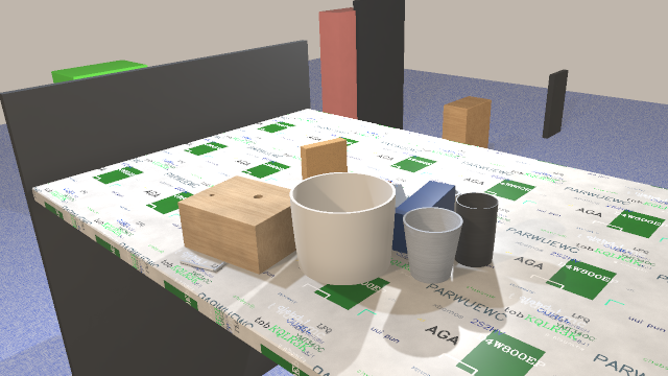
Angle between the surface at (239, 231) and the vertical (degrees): 0
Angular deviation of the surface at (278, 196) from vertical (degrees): 90
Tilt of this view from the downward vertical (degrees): 67
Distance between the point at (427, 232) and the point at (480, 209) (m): 0.094
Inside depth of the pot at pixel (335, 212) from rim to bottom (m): 0.109
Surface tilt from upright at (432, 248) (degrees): 8
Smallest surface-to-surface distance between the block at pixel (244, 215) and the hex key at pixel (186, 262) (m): 0.006
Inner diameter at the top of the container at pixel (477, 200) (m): 0.056
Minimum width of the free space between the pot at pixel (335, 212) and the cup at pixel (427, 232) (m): 0.014
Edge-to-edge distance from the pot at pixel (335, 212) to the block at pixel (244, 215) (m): 0.008
